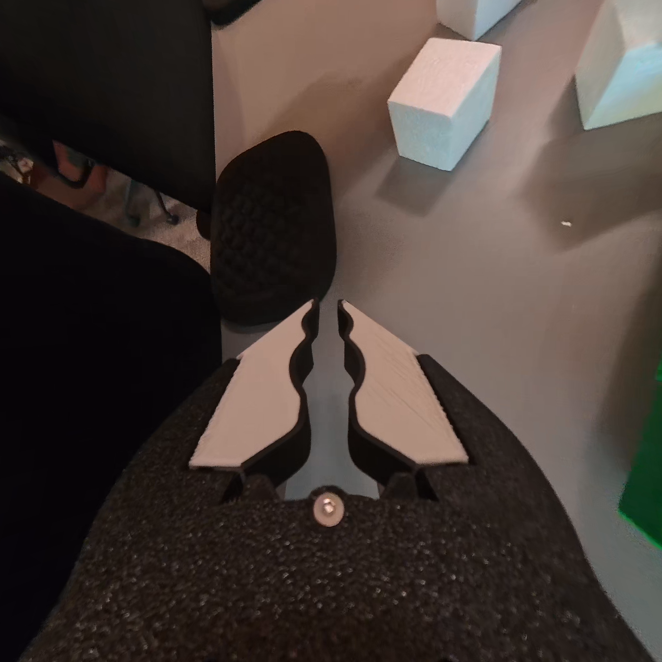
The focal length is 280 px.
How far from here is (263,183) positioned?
26.1cm

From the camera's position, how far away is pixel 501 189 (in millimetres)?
195

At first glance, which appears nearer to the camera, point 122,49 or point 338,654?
point 338,654

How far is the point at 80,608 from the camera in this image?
0.043 m

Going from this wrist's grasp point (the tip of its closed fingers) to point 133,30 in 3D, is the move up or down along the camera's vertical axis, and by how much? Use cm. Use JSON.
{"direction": "up", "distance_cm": 29.9}

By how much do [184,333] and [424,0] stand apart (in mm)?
373

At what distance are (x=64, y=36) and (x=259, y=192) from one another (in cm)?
19.6

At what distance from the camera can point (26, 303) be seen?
165 millimetres

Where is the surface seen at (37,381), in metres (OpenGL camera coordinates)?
(-0.169, -0.029, -0.159)

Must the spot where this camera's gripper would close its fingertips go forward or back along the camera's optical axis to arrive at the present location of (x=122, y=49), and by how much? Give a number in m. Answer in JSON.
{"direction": "forward", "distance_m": 0.121}

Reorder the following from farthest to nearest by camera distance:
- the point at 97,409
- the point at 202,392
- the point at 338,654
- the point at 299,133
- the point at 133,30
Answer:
1. the point at 133,30
2. the point at 299,133
3. the point at 97,409
4. the point at 202,392
5. the point at 338,654

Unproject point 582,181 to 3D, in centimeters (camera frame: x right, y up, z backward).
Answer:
(16.0, 9.5, -17.6)

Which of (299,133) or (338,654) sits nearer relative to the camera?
(338,654)

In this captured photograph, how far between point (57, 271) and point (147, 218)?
200.3cm

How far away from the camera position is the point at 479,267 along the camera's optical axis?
19.0 centimetres

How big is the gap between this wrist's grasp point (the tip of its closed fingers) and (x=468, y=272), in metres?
0.107

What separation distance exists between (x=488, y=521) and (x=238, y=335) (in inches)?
9.50

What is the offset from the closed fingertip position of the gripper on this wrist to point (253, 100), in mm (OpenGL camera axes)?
(-89, 253, -168)

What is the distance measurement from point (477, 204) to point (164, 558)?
0.240 metres

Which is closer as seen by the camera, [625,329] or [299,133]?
[625,329]

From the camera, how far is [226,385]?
0.084m

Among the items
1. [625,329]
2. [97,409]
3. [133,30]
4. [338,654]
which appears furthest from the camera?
[133,30]

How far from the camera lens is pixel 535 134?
0.193 metres

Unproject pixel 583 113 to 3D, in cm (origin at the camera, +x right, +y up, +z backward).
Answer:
(16.3, 14.0, -17.9)

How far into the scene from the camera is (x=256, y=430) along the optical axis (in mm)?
70

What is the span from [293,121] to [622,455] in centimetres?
37.1

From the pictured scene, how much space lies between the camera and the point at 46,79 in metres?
0.220
